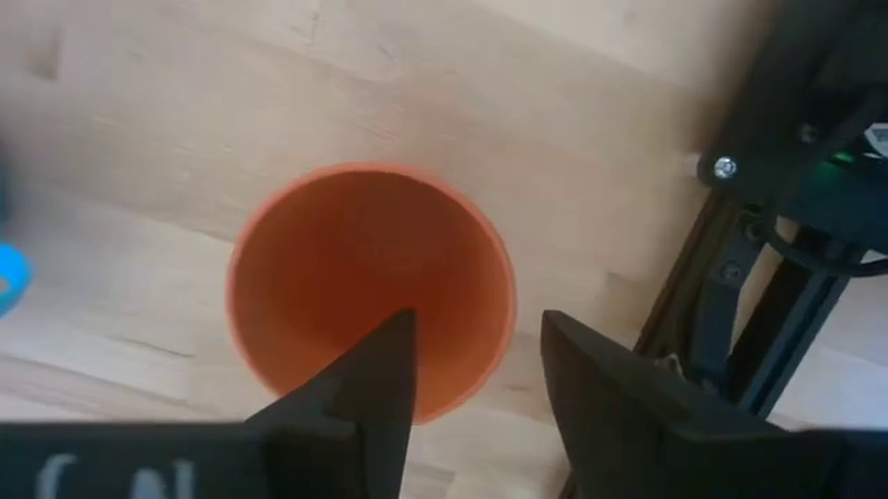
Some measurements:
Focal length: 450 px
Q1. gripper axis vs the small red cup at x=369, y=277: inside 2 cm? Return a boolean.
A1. false

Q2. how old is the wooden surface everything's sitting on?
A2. Can't tell its age from a photo.

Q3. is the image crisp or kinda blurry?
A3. It's fairly soft and blurry overall.

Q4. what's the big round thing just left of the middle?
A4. an orange cup or bowl

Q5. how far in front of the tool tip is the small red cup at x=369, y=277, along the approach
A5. 8.7 cm

